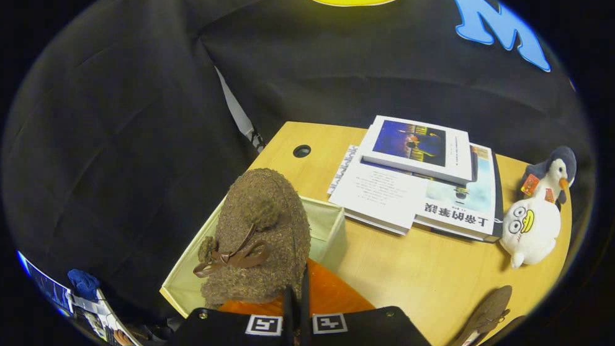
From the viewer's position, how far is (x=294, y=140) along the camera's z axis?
0.686 meters

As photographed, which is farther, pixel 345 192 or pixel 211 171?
pixel 211 171

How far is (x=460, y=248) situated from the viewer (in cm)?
29.8

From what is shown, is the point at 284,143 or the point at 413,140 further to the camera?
the point at 284,143

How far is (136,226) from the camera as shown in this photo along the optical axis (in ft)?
1.972

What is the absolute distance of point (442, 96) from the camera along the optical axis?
17.46 inches

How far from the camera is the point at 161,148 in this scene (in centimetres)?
65.0

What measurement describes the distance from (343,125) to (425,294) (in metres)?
0.638

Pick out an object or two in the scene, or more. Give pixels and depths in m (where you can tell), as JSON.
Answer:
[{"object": "grey-and-white plush penguin", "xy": [555, 176]}, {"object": "white plush duck", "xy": [530, 228]}, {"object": "brown ribbon bow", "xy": [251, 259], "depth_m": 0.103}, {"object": "light wooden table", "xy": [422, 279], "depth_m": 0.285}, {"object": "open cream fabric storage box", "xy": [328, 225]}, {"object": "orange panel", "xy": [328, 297], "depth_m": 0.084}]

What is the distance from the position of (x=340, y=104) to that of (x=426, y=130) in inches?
12.55

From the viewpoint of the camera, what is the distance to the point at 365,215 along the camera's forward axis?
35.0 centimetres

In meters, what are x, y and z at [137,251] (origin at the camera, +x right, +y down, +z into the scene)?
(-0.745, 0.390, 0.593)

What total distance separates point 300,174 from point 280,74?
1.367ft

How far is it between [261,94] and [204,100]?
0.251 m

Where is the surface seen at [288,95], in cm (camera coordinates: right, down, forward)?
(-6.6, -33.0, 70.4)

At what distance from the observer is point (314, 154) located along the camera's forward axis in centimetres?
60.6

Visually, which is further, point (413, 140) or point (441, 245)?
point (413, 140)

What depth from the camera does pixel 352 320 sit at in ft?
0.191
